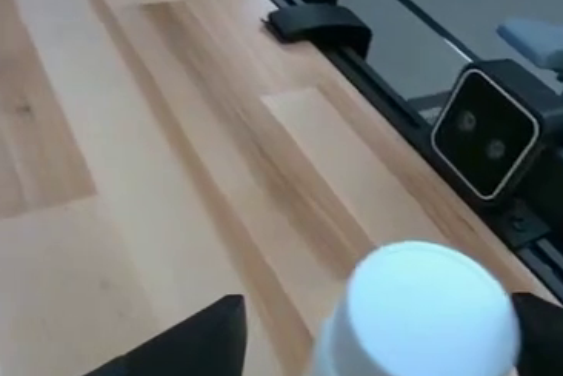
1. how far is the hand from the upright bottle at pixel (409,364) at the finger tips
That's about 0.021 m.
